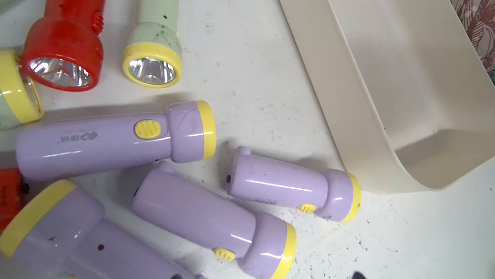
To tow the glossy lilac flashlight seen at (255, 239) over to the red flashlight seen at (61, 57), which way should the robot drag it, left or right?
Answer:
Left.
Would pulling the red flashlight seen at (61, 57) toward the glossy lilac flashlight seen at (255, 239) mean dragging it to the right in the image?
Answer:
Yes.
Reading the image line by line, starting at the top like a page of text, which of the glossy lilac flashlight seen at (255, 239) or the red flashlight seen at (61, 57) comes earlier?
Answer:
The red flashlight.
